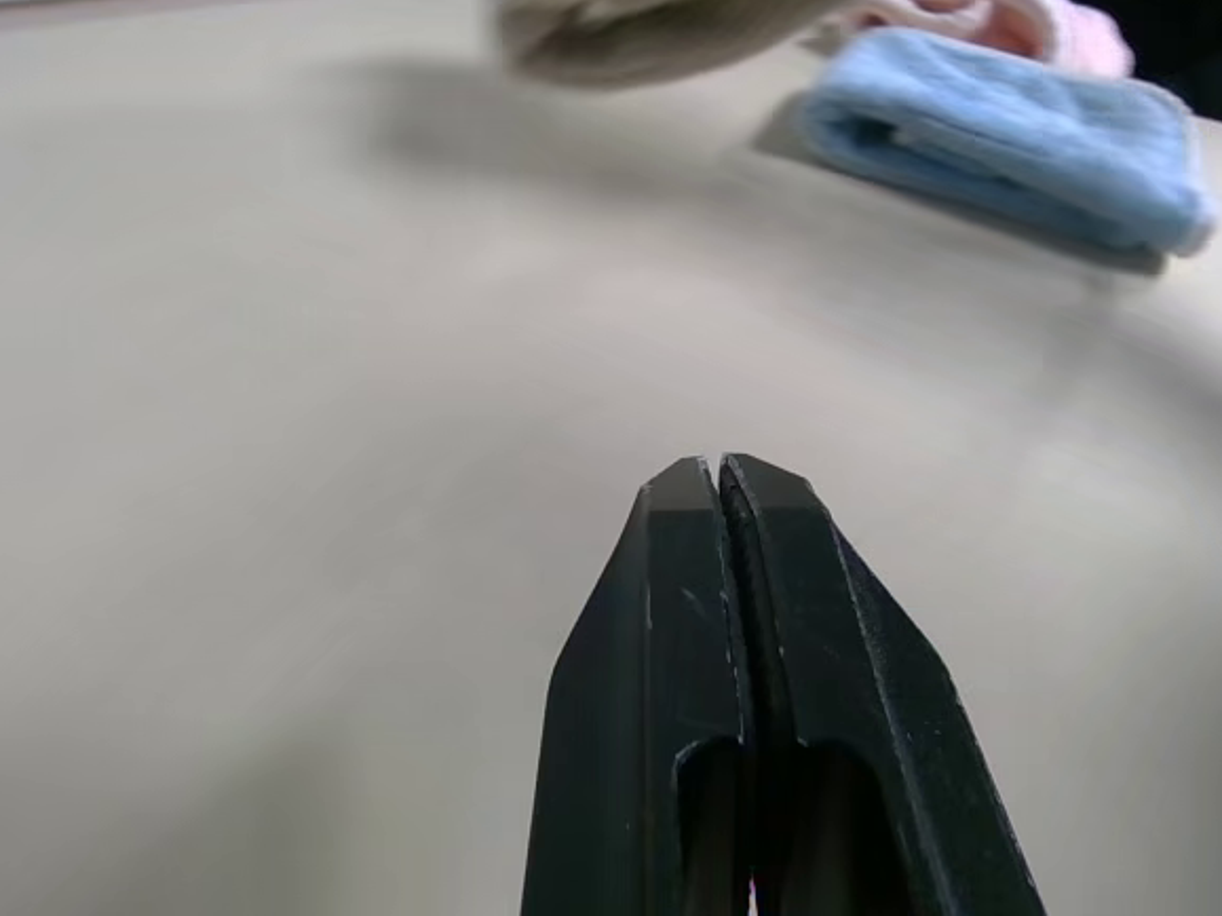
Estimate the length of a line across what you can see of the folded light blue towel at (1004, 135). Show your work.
Physical span ≈ 16.7 cm
Opposite edges: (819, 77), (1209, 199)
Span in the image = √((1209 - 819)² + (199 - 77)²) = 409 px
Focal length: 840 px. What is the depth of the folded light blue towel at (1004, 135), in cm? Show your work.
Distance from the camera = focal length · physical span / span in the image = 840 · 16.7 / 409 = 34.3 cm
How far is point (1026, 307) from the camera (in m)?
0.298
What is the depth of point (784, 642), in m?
0.064
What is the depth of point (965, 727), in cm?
6.1
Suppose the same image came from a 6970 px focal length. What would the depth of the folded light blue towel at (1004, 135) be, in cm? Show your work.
Distance from the camera = focal length · physical span / span in the image = 6970 · 16.7 / 409 = 284.6 cm
